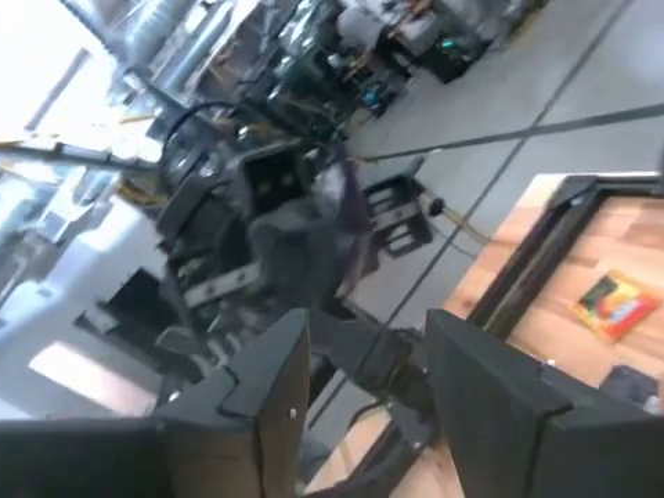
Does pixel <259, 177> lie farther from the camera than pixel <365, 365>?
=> no
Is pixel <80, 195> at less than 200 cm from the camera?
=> no
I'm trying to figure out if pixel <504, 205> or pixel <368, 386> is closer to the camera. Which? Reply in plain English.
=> Pixel <368, 386> is the nearer one.
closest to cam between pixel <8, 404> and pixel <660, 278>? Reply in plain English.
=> Pixel <660, 278>, by the look of it.
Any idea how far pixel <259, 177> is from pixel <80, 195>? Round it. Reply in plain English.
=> About 502 cm.
